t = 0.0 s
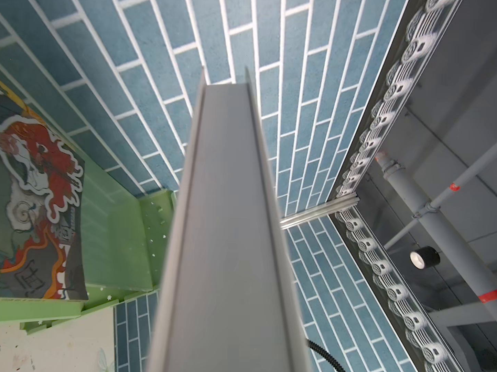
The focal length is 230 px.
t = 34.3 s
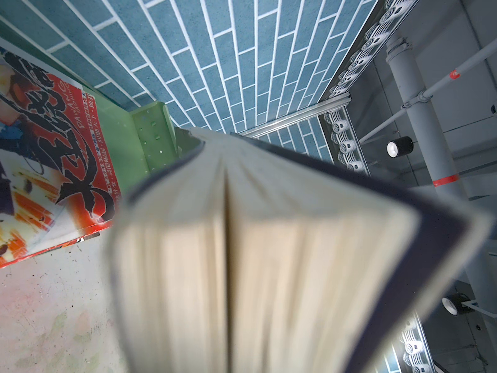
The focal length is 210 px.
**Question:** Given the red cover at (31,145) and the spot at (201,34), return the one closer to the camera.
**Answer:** red cover at (31,145)

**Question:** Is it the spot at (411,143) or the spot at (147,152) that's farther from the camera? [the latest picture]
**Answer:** spot at (411,143)

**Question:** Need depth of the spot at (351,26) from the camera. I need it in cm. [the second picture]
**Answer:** 51.0

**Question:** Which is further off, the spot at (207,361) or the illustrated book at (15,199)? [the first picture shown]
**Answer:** illustrated book at (15,199)

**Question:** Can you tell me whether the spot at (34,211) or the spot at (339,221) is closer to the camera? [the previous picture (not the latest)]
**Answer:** spot at (34,211)

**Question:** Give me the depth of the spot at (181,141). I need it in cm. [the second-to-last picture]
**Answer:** 45.6

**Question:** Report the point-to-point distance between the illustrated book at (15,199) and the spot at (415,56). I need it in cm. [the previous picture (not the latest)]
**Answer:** 64.7

